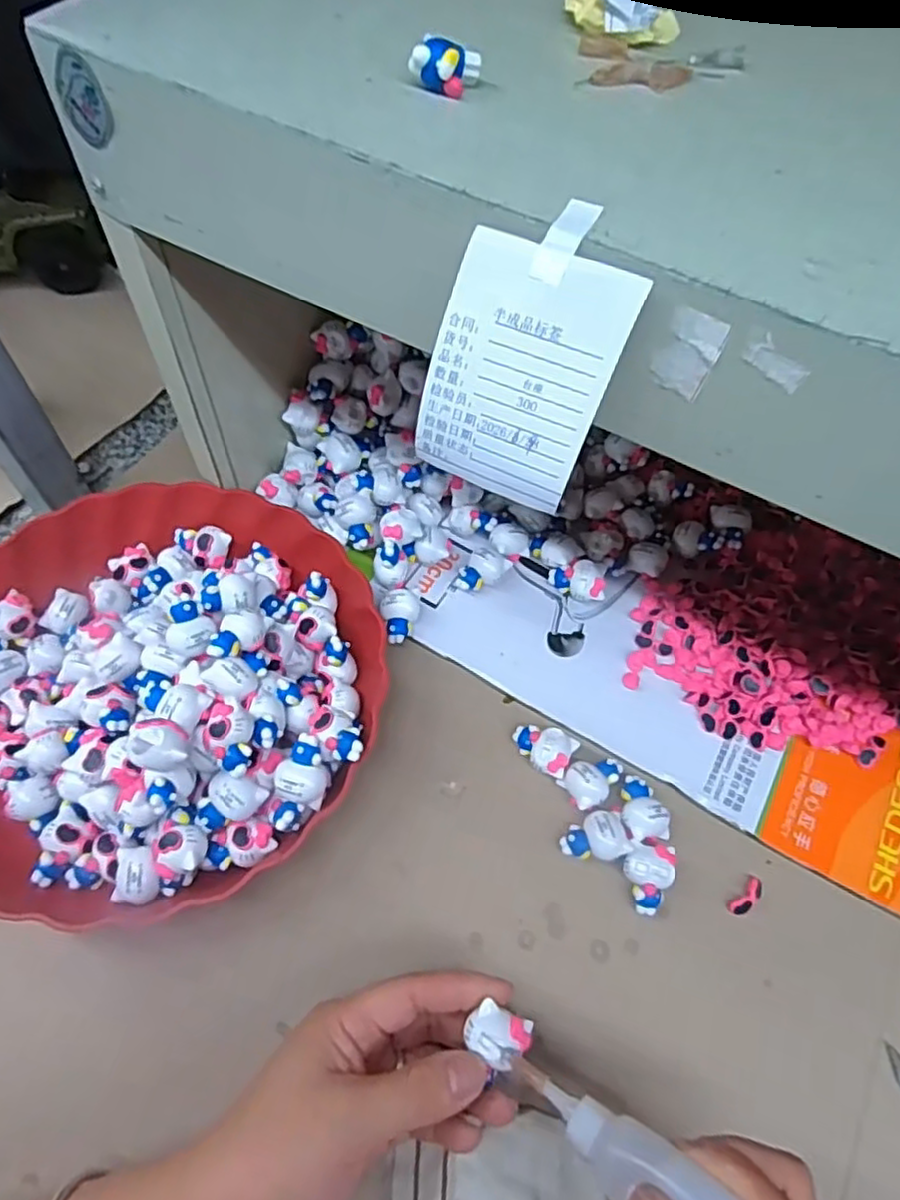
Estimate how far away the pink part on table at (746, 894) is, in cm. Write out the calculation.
Endpoints: (761, 879), (731, 914)
Physical size ≈ 2.4 cm
Size in the image = √((761 − 731)² + (914 − 879)²) = 46 px
Focal length ≈ 690 px
Distance from the camera = focal length × physical size ÷ size in the image = 690 × 2.4 ÷ 46 = 36.0 cm
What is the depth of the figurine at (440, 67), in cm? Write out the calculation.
Endpoints: (411, 51), (477, 82)
Physical size ≈ 2.3 cm
Size in the image = √((477 − 411)² + (82 − 51)²) = 73 px
Distance from the camera = focal length × physical size ÷ size in the image = 690 × 2.3 ÷ 73 = 21.7 cm
